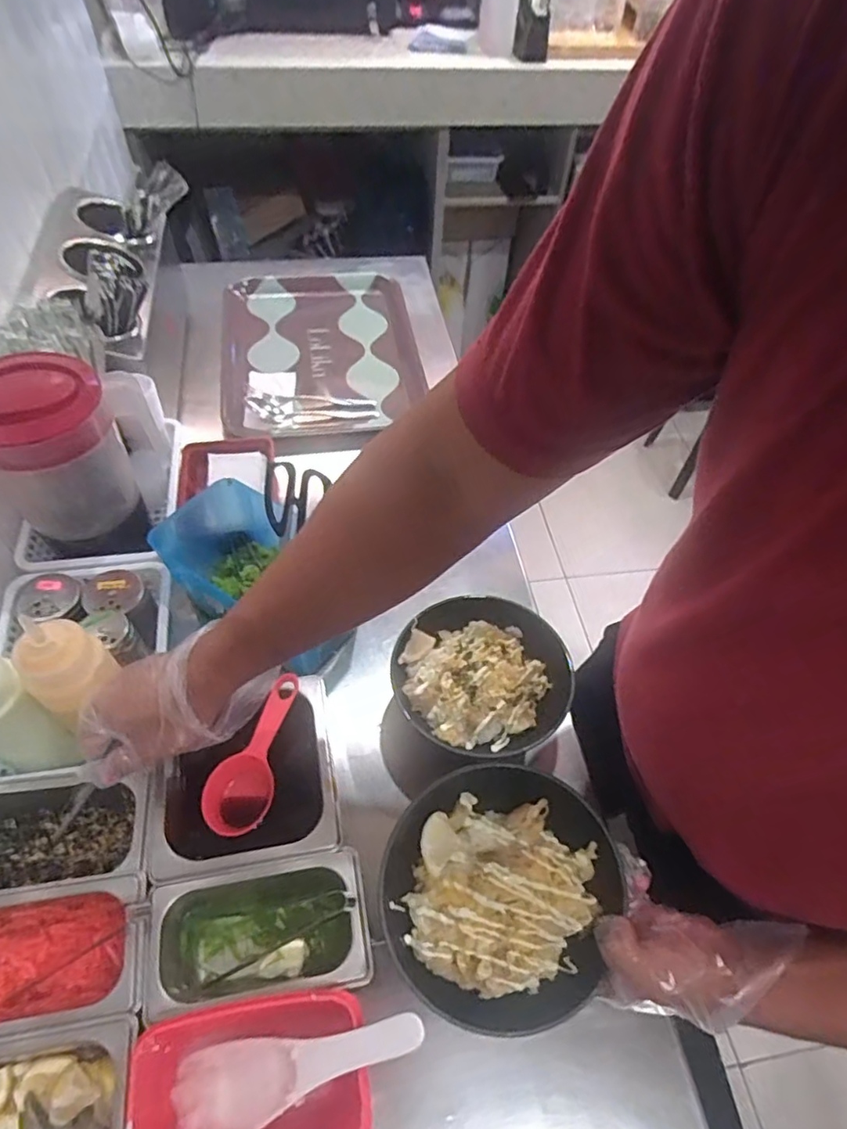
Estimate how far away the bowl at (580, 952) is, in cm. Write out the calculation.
Endpoints: (501, 765), (501, 1037)
True span ≈ 20.8 cm
Span in the image = 1037 - 765 = 272 px
Focal length ≈ 590 px
Depth = focal length * true span / span in the image = 590 * 20.8 / 272 = 45.1 cm
